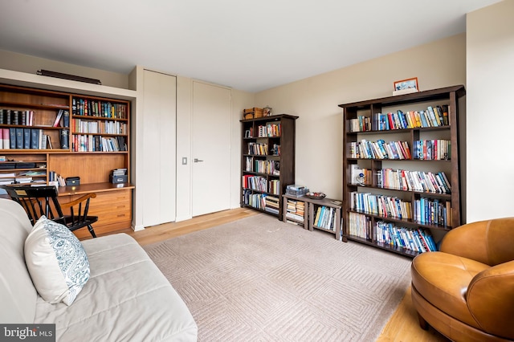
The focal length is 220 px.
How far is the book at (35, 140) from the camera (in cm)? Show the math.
Edges: (35, 128), (34, 149)
Actual span ~ 26.6 cm
Apparent span = sqrt((35 - 34)**2 + (149 - 128)**2) = 21 px
Distance from the camera = focal length * actual span / apparent span = 220 * 26.6 / 21 = 278.7 cm
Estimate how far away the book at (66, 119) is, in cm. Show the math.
Edges: (66, 110), (66, 127)
Actual span ~ 23.8 cm
Apparent span = 127 - 110 = 17 px
Distance from the camera = focal length * actual span / apparent span = 220 * 23.8 / 17 = 308.0 cm
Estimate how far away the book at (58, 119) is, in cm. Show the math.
Edges: (61, 109), (54, 127)
Actual span ~ 26.4 cm
Apparent span = sqrt((61 - 54)**2 + (127 - 109)**2) = 19 px
Distance from the camera = focal length * actual span / apparent span = 220 * 26.4 / 19 = 305.7 cm
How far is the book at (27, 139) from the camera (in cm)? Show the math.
Edges: (26, 128), (27, 148)
Actual span ~ 26.7 cm
Apparent span = sqrt((27 - 26)**2 + (148 - 128)**2) = 20 px
Distance from the camera = focal length * actual span / apparent span = 220 * 26.7 / 20 = 293.7 cm
